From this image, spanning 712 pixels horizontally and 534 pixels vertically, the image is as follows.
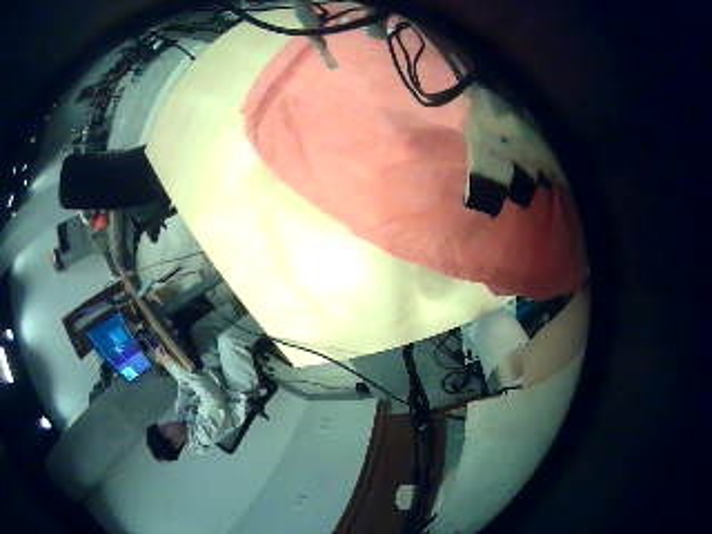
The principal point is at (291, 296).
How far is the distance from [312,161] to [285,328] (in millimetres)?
299

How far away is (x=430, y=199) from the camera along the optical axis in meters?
0.119

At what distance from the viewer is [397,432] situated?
3.069ft

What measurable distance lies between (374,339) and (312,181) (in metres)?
0.260

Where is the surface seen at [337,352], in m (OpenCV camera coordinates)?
(0.094, 0.116, 0.322)

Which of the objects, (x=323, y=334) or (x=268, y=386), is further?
(x=268, y=386)

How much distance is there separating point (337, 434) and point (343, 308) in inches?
63.37

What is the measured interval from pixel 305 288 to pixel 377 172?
19.6 cm

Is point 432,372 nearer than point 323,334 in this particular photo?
No

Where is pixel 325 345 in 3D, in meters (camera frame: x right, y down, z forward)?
(0.071, 0.102, 0.326)

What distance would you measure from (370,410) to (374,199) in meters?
1.699

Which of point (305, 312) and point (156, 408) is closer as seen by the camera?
point (305, 312)

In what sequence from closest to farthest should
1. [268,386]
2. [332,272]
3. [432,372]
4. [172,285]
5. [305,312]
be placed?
[332,272], [305,312], [432,372], [268,386], [172,285]

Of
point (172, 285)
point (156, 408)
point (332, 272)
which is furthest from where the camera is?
point (172, 285)

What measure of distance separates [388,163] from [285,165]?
4.50 inches

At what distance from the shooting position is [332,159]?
147mm

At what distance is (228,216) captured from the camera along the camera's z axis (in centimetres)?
27.6

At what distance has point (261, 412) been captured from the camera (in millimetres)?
1020

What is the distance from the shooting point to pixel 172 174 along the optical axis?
11.07 inches

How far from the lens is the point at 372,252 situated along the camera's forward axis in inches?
8.05

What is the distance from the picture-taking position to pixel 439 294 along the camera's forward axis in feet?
0.603

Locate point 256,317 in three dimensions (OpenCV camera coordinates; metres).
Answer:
(-0.078, 0.049, 0.378)

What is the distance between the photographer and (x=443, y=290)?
178mm
